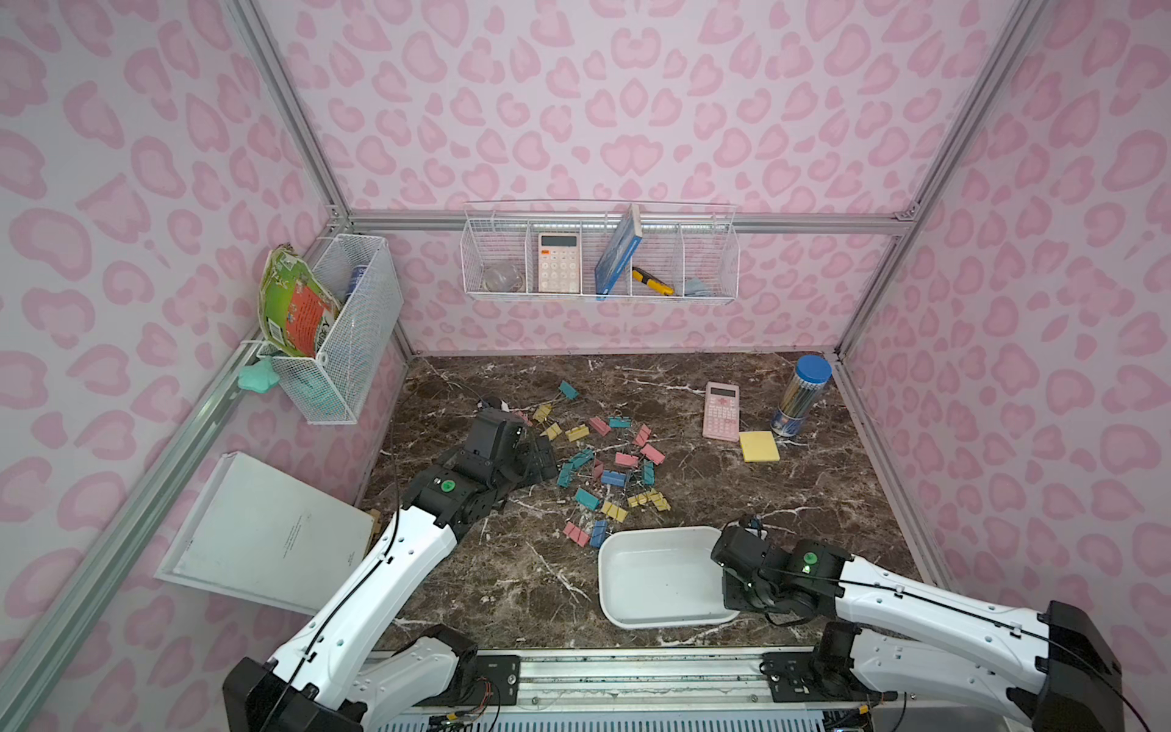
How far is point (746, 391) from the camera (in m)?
1.145
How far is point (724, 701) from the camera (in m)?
0.732
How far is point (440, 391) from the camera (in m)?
1.159
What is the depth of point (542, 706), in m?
0.729
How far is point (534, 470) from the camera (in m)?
0.686
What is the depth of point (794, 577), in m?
0.560
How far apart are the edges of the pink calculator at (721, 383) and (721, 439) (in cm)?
16.3
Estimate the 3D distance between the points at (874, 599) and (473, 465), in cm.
48.7
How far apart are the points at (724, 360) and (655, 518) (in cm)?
49.1
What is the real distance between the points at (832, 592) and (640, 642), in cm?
38.3
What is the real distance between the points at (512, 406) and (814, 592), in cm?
78.0
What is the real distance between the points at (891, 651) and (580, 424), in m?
0.699
